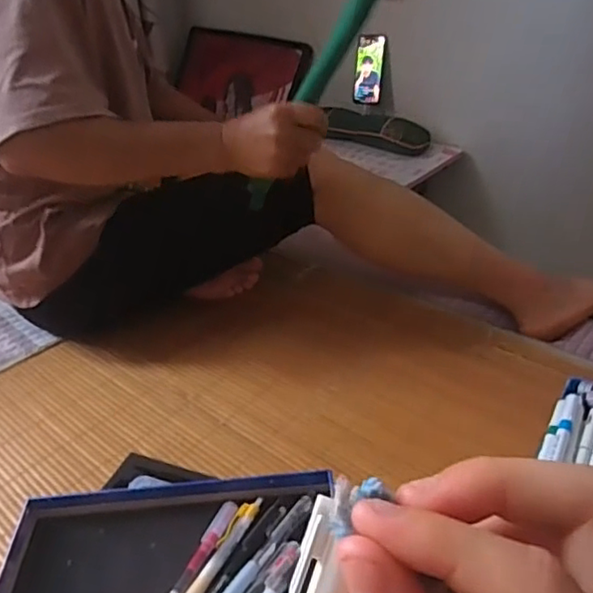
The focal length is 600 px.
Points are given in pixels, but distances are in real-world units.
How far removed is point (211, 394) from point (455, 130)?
3.674 feet

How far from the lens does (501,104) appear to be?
1.50m

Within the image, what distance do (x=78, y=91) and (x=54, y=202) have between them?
0.16 meters

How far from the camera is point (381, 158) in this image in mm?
1410

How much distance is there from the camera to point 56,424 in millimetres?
711

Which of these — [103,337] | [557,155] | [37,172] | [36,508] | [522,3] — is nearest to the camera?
[36,508]

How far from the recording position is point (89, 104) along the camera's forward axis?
2.067 ft

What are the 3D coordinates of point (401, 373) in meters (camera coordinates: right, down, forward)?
(0.129, 0.095, 0.733)

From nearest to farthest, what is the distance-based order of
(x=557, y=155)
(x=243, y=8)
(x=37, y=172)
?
(x=37, y=172) → (x=557, y=155) → (x=243, y=8)

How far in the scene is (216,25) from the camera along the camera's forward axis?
1.84 meters

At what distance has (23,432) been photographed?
2.306ft

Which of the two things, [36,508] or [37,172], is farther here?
[37,172]

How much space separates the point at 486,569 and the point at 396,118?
4.747 feet

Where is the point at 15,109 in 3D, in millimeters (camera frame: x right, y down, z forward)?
(-285, -190, 606)

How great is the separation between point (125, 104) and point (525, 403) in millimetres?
593

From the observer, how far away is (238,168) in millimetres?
656

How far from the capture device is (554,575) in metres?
0.11

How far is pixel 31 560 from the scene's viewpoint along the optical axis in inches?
19.49

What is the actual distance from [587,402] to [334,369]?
11.36 inches

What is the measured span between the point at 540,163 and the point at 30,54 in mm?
1293

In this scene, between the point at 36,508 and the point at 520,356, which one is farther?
the point at 520,356

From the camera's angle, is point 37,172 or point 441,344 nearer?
point 37,172

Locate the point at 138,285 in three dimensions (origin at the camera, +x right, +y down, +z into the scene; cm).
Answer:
(-23.8, -1.7, 90.3)
